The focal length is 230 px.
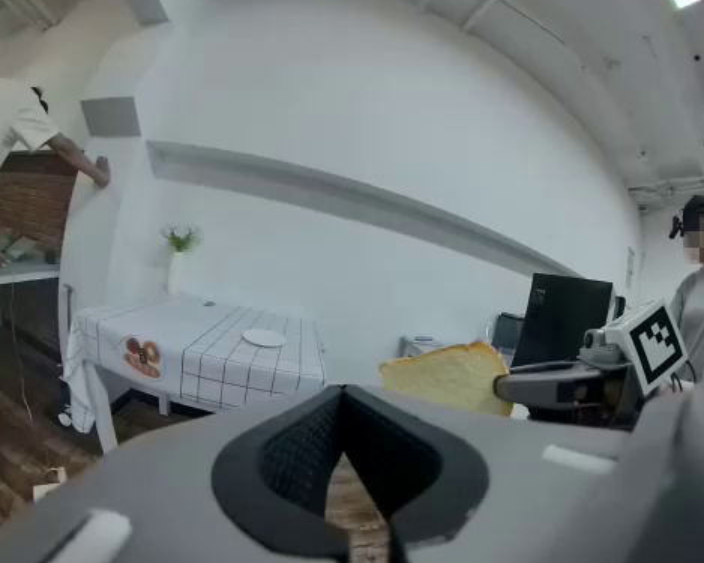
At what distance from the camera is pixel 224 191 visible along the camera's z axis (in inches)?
40.45

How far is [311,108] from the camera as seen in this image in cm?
94.5

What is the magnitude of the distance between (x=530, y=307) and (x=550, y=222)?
1015mm

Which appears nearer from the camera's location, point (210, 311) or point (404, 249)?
point (210, 311)

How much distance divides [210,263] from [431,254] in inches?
49.02

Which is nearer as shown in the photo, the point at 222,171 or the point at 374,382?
the point at 222,171

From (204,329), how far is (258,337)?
7.39 inches

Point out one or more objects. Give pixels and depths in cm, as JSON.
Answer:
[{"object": "bread", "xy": [446, 374], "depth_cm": 21.6}]

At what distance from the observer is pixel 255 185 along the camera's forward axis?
1.064 meters

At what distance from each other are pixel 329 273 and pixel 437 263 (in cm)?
67.3

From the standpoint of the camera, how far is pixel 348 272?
4.018ft

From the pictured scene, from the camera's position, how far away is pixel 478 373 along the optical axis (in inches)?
8.12

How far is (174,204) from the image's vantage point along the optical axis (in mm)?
968

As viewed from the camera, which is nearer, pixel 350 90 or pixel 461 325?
pixel 350 90

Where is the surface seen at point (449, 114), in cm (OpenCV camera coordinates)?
(59.0, -100.2, 112.3)

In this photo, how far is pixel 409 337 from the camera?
1.335 m

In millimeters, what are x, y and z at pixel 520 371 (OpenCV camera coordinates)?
(192, 103, 216)

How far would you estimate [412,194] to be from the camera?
1.101 m
